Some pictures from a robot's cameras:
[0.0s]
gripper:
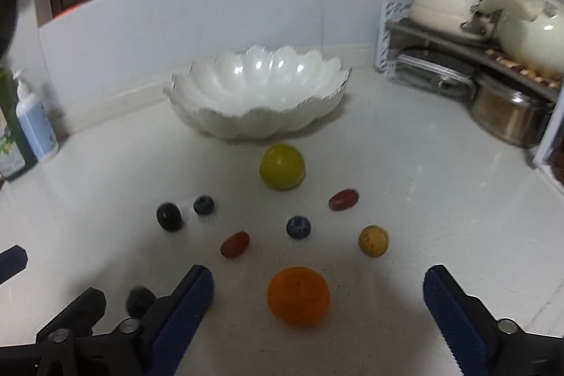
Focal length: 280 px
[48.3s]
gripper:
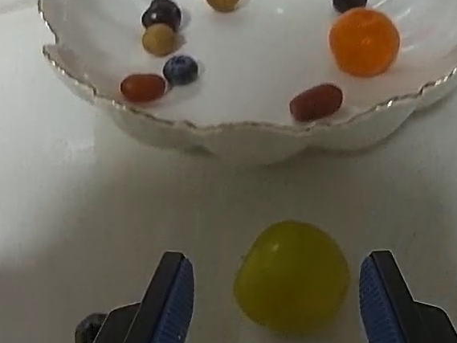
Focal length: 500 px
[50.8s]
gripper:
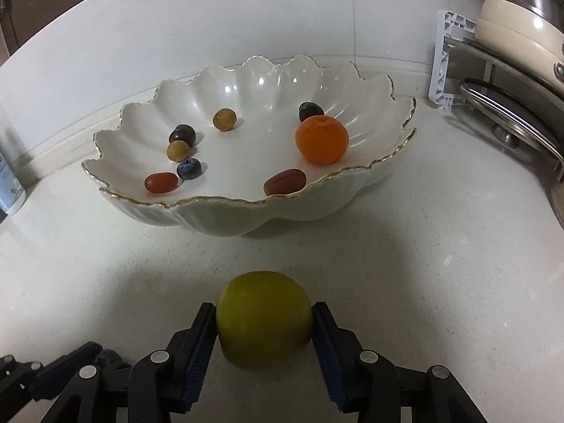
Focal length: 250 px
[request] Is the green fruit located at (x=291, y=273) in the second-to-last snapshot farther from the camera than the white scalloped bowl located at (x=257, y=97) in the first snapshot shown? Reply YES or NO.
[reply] NO
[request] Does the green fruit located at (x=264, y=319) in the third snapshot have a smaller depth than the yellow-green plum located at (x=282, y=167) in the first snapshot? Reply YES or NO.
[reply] YES
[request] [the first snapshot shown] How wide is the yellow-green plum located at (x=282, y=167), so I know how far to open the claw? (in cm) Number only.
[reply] 4.8
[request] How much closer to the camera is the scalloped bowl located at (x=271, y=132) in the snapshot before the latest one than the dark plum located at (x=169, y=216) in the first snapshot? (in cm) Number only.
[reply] 3.9
